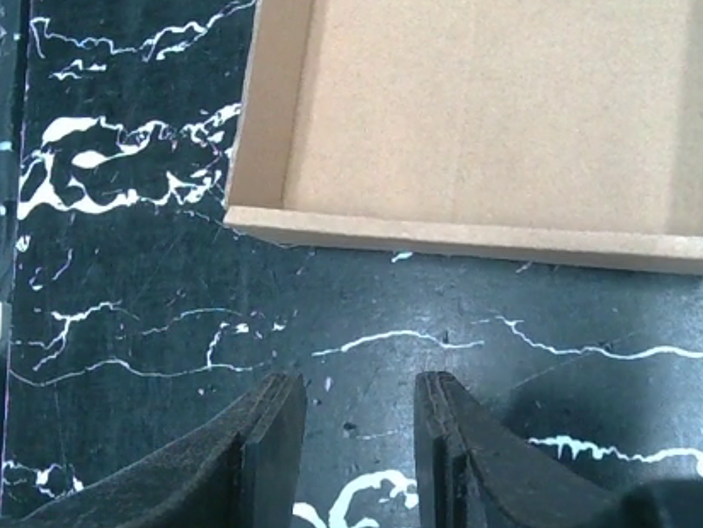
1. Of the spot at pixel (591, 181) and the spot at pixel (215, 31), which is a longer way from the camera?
The spot at pixel (215, 31).
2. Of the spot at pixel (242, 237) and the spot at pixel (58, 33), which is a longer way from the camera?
The spot at pixel (58, 33).
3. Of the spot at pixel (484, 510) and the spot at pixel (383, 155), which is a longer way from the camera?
The spot at pixel (383, 155).
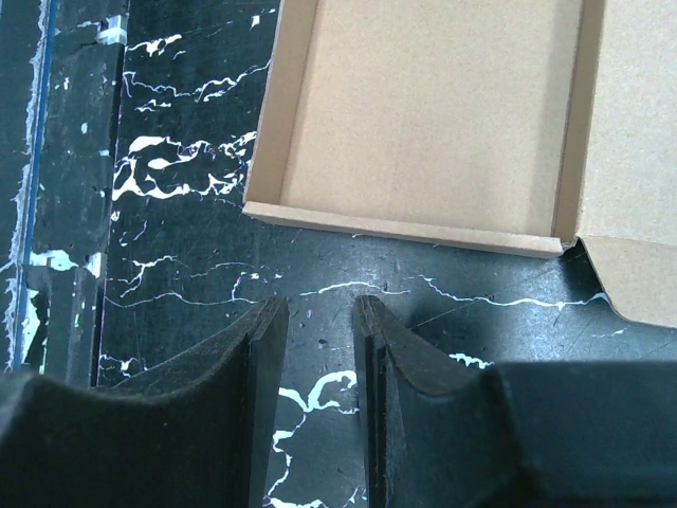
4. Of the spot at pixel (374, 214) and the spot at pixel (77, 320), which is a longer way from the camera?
The spot at pixel (77, 320).
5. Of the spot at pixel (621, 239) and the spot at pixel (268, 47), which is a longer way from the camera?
The spot at pixel (268, 47).
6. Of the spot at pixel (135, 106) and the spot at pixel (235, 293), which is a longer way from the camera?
The spot at pixel (135, 106).
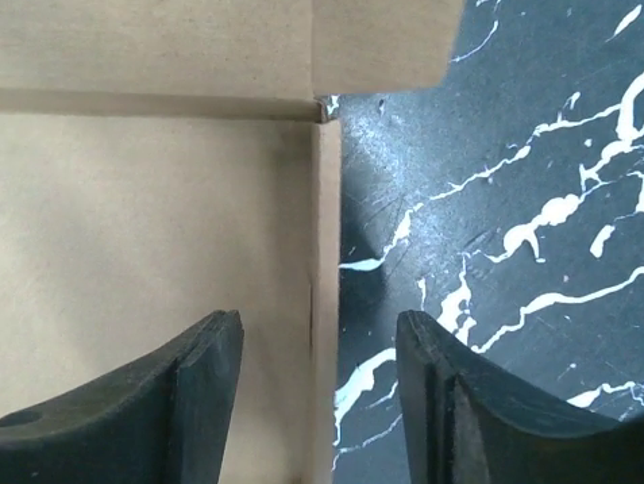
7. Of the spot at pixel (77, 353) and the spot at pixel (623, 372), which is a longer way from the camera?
The spot at pixel (623, 372).
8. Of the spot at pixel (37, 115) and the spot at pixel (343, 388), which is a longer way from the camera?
The spot at pixel (343, 388).
